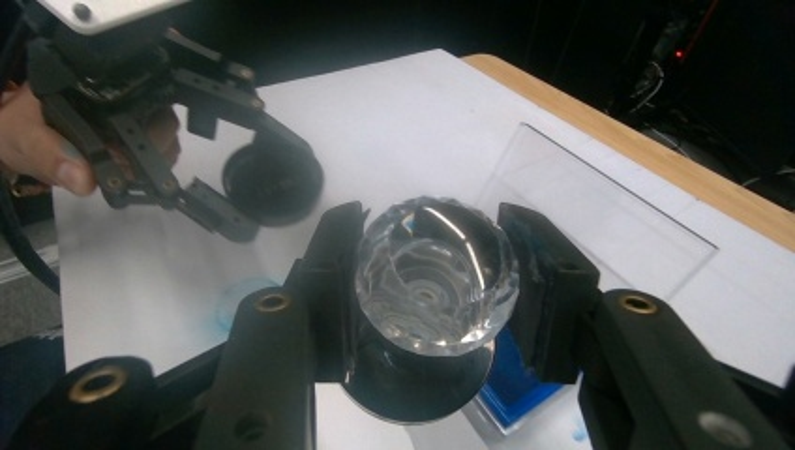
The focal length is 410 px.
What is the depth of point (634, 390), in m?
0.05
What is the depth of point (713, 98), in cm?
160.9
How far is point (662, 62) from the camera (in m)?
1.66
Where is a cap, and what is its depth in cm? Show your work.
Location: (274, 184)
Edge pixels: (236, 206), (314, 154)
Size in the image = √((314 − 236)² + (206 − 154)²) = 94 px
Real size ≈ 5.3 cm
Distance = focal length × real size ÷ size in the image = 410 × 5.3 ÷ 94 = 23.1 cm
